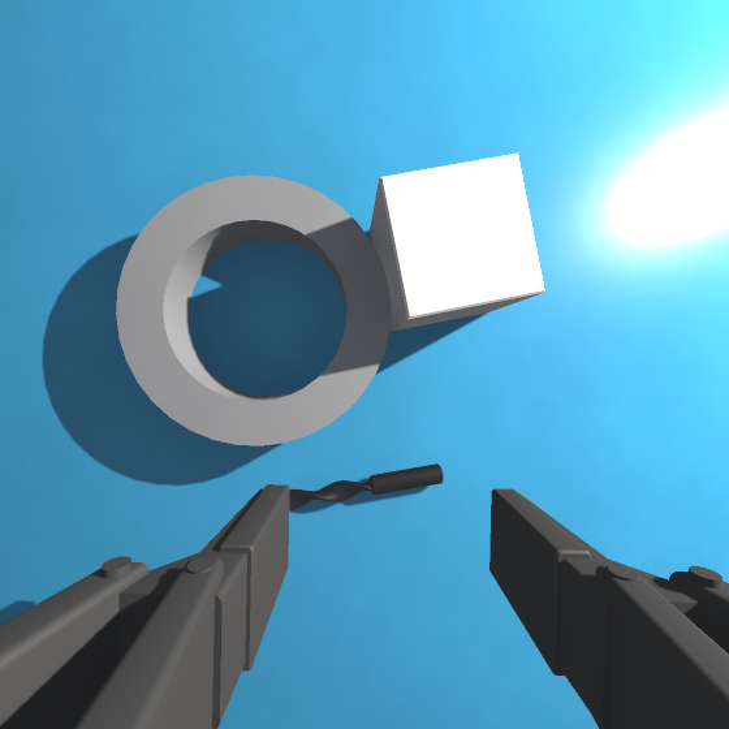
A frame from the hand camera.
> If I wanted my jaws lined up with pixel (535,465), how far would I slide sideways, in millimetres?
right 79
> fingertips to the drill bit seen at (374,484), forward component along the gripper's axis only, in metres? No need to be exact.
0.06
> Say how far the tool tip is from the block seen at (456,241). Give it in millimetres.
100
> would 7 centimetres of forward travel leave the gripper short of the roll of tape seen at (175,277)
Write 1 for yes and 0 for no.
0
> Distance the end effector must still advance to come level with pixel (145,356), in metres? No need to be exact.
0.04
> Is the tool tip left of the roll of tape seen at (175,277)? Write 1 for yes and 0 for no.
0
